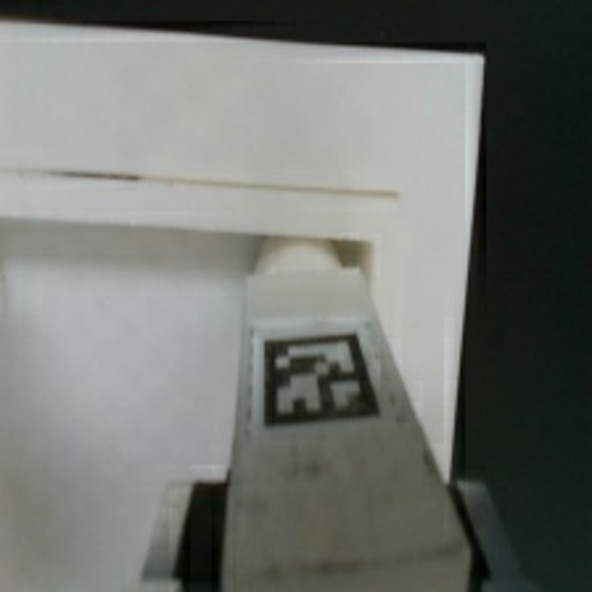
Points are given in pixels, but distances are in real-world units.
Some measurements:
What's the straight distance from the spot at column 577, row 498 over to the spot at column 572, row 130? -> 81 millimetres
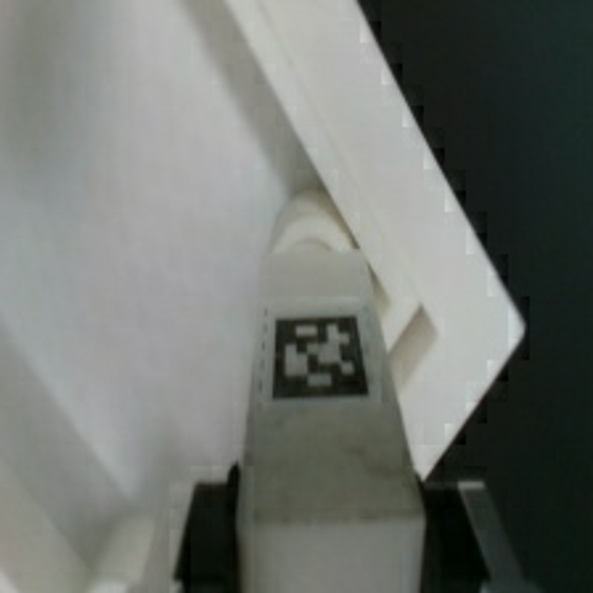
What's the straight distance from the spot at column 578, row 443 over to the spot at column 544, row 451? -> 14 millimetres
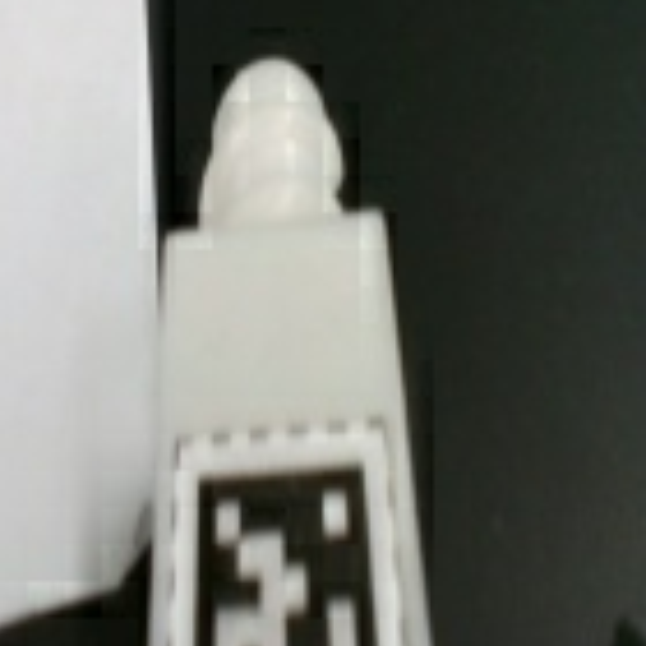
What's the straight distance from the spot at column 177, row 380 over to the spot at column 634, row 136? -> 102 millimetres
